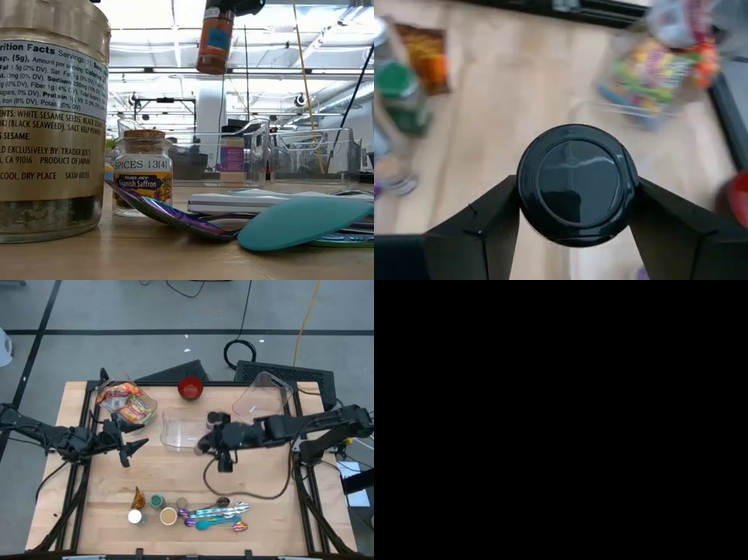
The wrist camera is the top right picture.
object width the black lid near (531, 204): 1.7 inches
depth at the black lid near (531, 204): 3.5 inches
